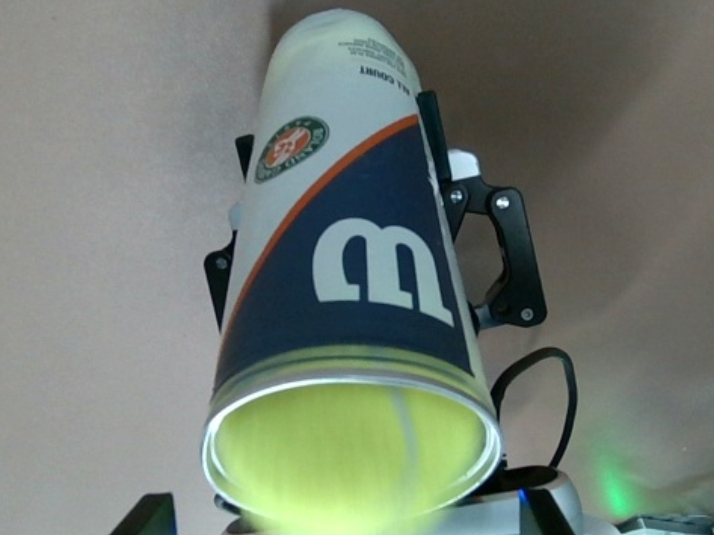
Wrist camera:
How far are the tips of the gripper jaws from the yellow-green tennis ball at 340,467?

I'd put it at 0.6 in.

